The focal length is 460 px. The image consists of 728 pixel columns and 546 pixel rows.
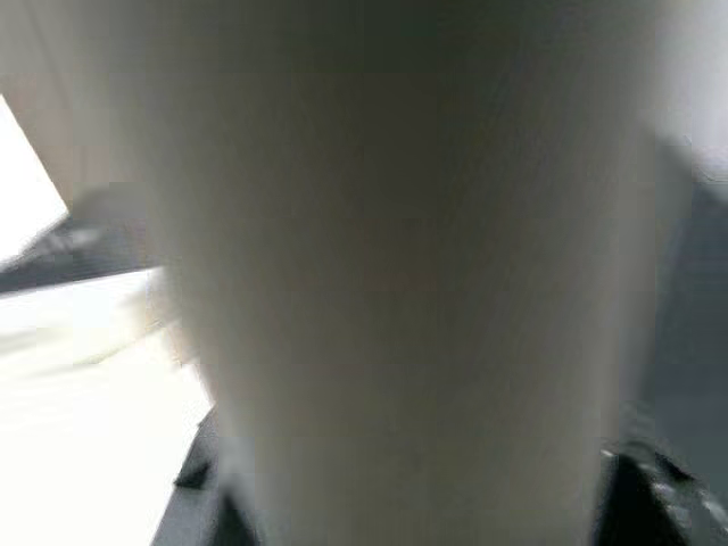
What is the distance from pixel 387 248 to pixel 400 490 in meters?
0.035

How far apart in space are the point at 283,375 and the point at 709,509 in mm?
59

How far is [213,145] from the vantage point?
49 mm

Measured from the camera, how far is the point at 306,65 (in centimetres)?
4.4

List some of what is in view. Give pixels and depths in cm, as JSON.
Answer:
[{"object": "leg", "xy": [386, 273], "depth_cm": 5.0}]

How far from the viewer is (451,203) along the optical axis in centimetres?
4.8

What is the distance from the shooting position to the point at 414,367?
0.171 ft

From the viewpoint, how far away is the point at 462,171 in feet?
0.156

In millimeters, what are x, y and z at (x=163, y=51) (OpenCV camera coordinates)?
(-20, -22, 46)

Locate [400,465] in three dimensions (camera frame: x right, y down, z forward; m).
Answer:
(0.005, 0.025, 0.059)

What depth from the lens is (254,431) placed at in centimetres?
6.1

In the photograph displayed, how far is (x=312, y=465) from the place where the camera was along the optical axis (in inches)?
2.42

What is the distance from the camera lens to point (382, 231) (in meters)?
0.049

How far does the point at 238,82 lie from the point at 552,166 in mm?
34

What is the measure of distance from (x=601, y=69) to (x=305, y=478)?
0.196ft
